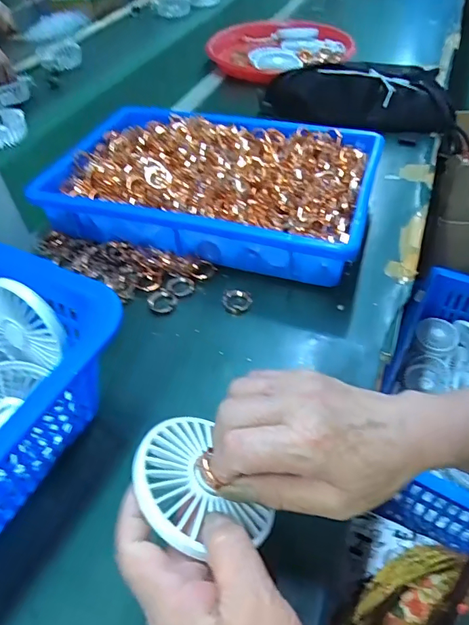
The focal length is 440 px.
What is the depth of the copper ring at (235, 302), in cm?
44.8
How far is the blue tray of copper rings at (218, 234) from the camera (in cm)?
53.4
